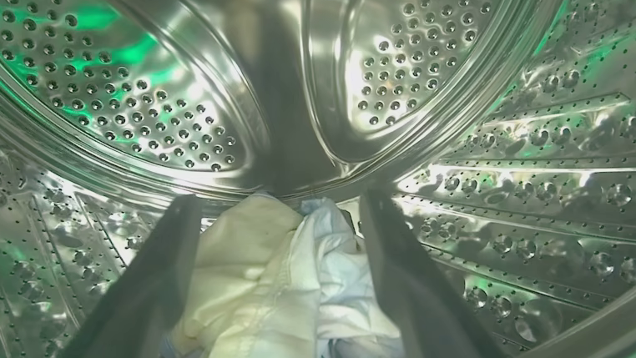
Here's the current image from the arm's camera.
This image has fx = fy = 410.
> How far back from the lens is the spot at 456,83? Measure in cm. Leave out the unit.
34.6
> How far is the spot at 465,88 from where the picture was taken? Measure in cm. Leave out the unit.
34.2
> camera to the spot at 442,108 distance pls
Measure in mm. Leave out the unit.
355
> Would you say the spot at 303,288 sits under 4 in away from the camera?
No.
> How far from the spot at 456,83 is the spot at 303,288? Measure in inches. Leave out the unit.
9.4
